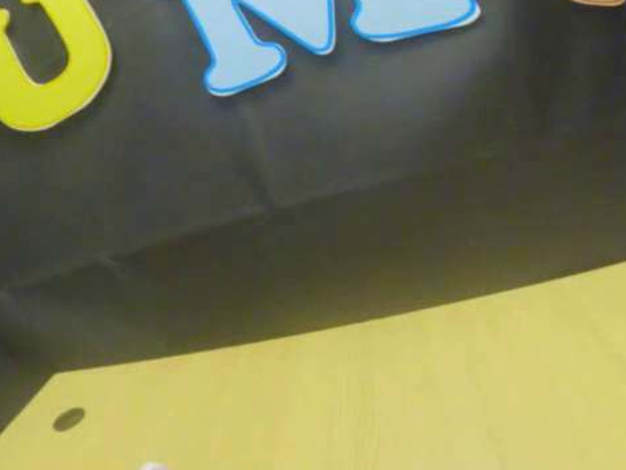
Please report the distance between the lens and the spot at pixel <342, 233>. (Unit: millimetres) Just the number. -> 535
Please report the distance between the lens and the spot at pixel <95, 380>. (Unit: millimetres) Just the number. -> 530
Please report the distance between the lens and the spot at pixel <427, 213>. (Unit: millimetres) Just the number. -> 508
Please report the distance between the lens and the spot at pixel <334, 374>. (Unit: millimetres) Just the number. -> 431
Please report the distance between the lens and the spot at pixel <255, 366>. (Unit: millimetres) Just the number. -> 483
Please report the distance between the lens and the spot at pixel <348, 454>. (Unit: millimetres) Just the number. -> 304
